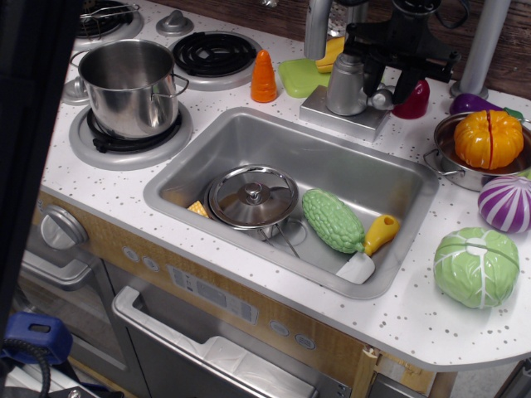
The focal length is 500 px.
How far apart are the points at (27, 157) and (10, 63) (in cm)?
2.9
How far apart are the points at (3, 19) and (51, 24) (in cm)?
1.2
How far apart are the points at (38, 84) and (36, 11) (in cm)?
2.0
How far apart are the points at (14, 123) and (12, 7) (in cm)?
3.1
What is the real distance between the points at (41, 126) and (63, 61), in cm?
2.0
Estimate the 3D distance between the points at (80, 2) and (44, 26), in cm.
1.2
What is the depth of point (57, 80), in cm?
14.6
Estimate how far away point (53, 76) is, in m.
0.144
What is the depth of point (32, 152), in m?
0.151
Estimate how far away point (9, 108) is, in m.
0.138
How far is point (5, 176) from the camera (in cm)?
14.7
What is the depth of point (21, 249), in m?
0.164
